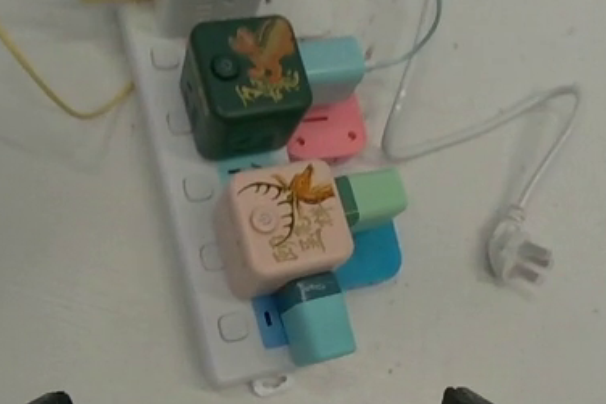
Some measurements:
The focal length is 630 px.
<question>Tell me how wide the dark green cube is.</question>
<answer>2.7 inches</answer>
<question>If you measured straight from the dark green cube at <244, 76> to the plug at <516, 256> with a ruler, what would you get?</question>
<answer>8.4 inches</answer>
<question>Next: the plug at <516, 256> or the dark green cube, which is closer to the camera?</question>
<answer>the dark green cube</answer>
